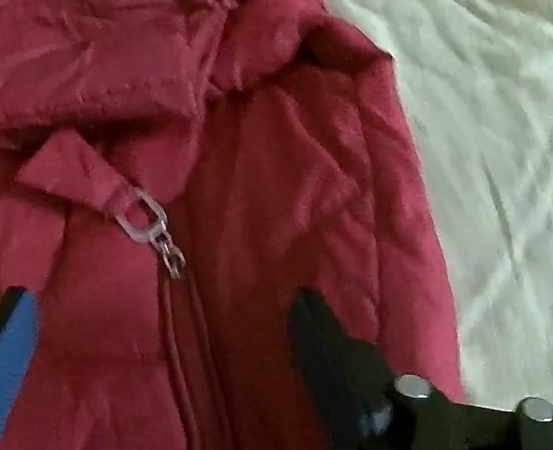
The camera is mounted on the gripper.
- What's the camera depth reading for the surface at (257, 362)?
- Approx. 141 millimeters.
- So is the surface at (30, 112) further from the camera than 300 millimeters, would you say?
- No.
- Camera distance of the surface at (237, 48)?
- Approx. 192 millimeters.
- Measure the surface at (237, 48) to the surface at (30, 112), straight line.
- Approx. 98 millimeters.
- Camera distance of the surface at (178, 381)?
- Approx. 149 millimeters.
